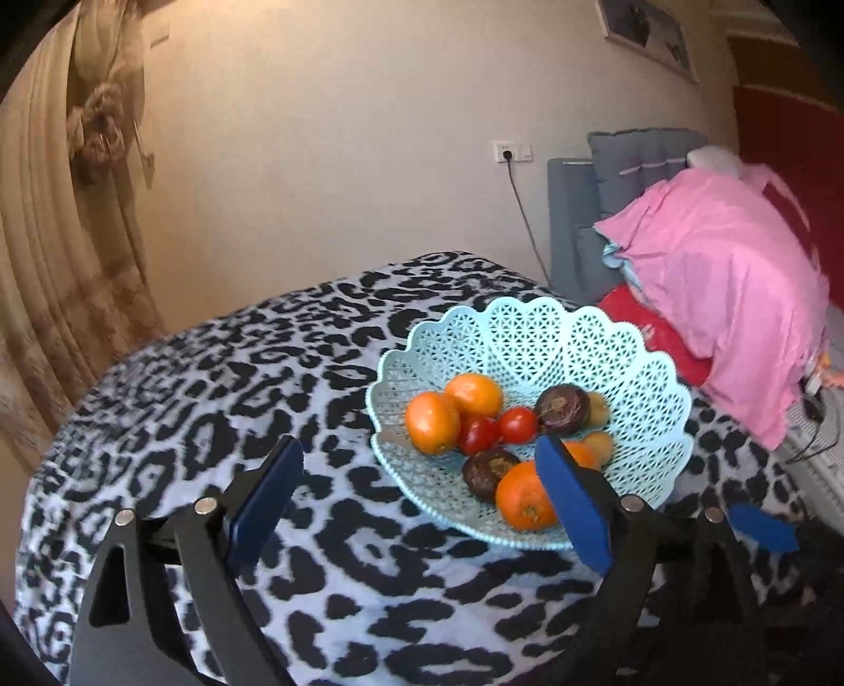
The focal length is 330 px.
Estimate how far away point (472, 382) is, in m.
0.228
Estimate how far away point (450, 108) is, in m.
0.972
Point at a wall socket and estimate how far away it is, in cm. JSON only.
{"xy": [523, 153], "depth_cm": 112.1}
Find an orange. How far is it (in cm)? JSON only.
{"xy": [432, 418], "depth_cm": 19.4}
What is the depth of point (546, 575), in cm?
13.8
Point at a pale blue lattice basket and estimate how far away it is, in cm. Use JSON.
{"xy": [531, 346], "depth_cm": 28.0}
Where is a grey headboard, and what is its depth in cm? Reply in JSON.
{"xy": [587, 191], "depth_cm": 112.3}
